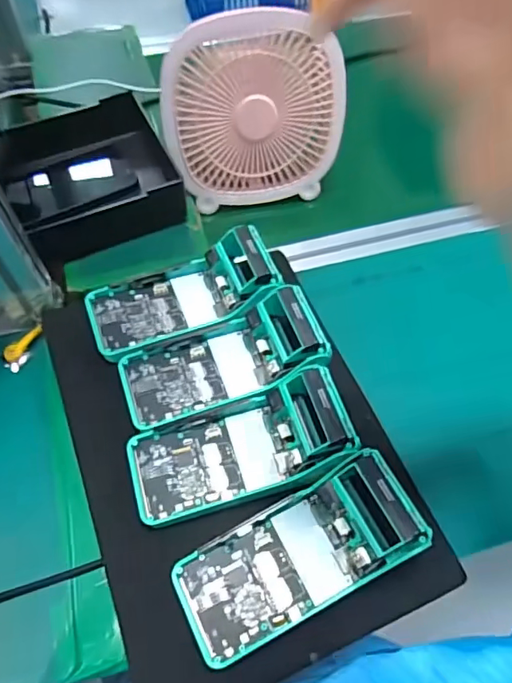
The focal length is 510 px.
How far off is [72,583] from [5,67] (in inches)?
27.42

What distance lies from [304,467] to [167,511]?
0.363 feet

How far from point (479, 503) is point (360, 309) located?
211mm

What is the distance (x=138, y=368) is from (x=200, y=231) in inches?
7.09

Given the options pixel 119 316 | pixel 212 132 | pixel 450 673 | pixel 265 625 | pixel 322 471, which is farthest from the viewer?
pixel 212 132

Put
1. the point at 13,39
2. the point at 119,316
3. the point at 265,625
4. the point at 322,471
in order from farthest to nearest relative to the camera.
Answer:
the point at 13,39
the point at 119,316
the point at 322,471
the point at 265,625

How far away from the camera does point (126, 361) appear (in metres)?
0.447

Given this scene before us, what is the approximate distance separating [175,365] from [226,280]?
0.096 meters

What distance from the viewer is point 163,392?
43.8 centimetres

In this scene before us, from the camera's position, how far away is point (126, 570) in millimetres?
370

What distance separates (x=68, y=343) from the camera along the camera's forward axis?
45.7cm

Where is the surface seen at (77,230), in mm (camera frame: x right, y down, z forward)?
(-175, -108, 497)

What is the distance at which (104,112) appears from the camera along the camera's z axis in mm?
574

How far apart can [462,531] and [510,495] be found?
0.054m

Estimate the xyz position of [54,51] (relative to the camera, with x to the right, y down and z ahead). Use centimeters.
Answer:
(-27.8, -40.1, 70.0)

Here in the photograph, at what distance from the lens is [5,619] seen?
37.2 cm

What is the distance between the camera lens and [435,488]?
472 mm

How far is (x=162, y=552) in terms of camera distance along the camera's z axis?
375 millimetres

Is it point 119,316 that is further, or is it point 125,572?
point 119,316

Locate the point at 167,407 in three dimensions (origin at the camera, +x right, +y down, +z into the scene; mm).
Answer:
(-76, 56, 431)

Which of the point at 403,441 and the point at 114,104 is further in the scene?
the point at 114,104

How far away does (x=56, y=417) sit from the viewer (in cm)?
43.7

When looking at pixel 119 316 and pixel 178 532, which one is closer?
pixel 178 532
